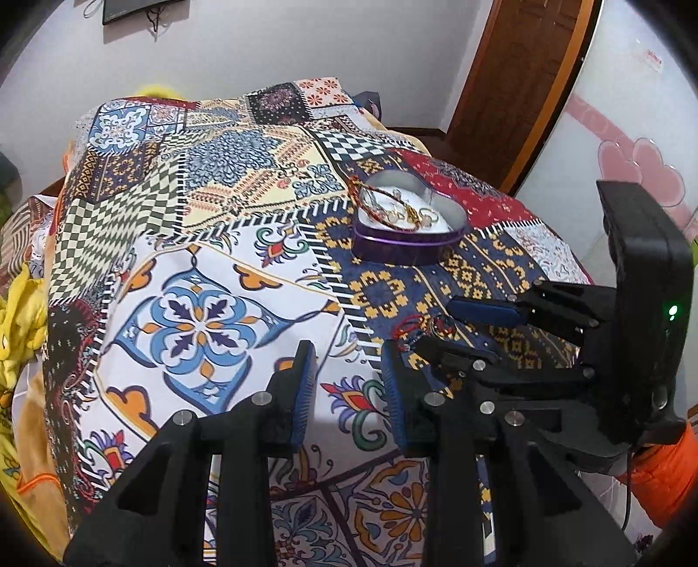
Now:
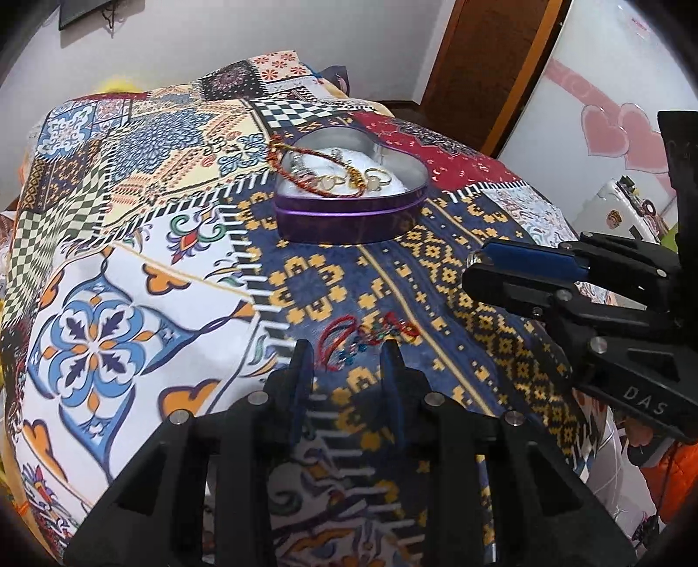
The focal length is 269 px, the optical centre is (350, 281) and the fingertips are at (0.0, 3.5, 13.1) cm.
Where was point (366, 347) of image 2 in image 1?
[422, 339]
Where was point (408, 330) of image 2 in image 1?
[449, 330]
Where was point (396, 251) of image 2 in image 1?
[441, 274]
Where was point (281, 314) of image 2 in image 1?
[360, 311]
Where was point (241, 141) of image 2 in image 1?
[311, 169]
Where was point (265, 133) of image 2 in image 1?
[329, 164]
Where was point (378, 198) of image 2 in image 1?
[430, 233]
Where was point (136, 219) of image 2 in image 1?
[221, 225]
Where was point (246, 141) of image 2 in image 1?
[315, 170]
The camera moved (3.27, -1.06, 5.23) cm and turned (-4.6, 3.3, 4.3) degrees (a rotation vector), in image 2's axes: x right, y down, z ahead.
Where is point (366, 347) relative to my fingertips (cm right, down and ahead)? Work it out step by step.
Same point in image 1: (422, 339)
Lens distortion: too large to triangulate
Estimated depth ≈ 12.7 cm
Right of the camera = (x - centre x) * depth / focal length = (366 - 350) * 12.7 / 269 = 0.8 cm
Down from the camera = (y - centre y) * depth / focal length = (347 - 281) * 12.7 / 269 = 3.1 cm
Offset = (right, down, depth) - fingertips = (0.8, 3.1, 12.7) - (0.0, 3.5, 13.1) = (0.8, -0.4, -0.4) cm
Between the fingers? yes
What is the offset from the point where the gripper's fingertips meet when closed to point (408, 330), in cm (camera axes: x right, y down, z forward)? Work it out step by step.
Same point in image 1: (449, 330)
Lens distortion: small
Without the rotation = (449, 330) rotated by (4.6, -3.3, -4.3) degrees = (433, 301)
Shift in y = 301 - 330 = -29 px
Pixels from centre = 301 - 281 = 20 px
Depth = (focal length * move down - pixels from centre * move ahead) / shift = (269 * (-1.06) - 20 * 5.23) / (-29) = (-285.14 - 104.6) / (-29) = -389.74 / (-29) = 13.4 cm
Right of the camera = (x - centre x) * depth / focal length = (408 - 350) * 13.4 / 269 = 2.9 cm
Down from the camera = (y - centre y) * depth / focal length = (330 - 281) * 13.4 / 269 = 2.4 cm
Offset = (right, down, depth) - fingertips = (2.9, 2.4, 13.4) - (0.0, 3.5, 13.1) = (2.9, -1.1, 0.3) cm
Between the fingers? maybe
